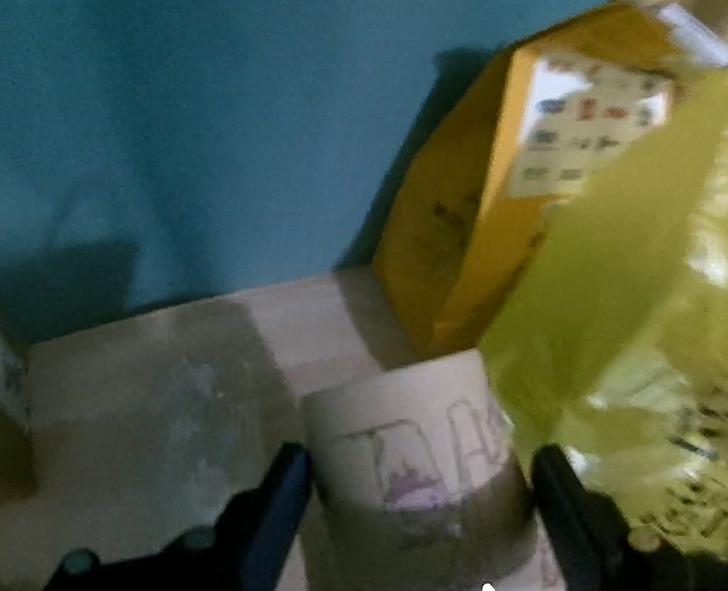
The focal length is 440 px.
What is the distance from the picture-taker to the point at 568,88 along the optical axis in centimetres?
16.4

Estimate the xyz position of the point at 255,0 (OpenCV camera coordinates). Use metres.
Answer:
(-0.047, -0.120, 0.147)

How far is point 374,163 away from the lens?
0.244m

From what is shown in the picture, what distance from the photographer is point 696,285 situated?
0.125 metres

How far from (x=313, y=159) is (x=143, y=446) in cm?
18.9

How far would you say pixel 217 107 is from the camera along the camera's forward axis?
18.9cm

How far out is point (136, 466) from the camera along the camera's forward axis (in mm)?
220

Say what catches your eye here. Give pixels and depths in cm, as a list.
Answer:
- orange carton (493, 180): 18.9 cm
- tan paper cup (428, 525): 8.5 cm

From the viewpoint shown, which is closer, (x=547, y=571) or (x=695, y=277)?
(x=547, y=571)

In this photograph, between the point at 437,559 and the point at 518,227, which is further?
the point at 518,227

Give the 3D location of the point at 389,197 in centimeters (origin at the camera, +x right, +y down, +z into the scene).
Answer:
(1.5, -6.2, 27.4)

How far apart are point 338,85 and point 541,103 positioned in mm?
91

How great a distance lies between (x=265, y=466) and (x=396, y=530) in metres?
0.167

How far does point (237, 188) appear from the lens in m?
0.235

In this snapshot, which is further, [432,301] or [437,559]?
[432,301]

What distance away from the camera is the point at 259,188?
23.8cm

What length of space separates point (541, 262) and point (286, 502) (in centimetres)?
16.6

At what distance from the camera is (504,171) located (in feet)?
0.610
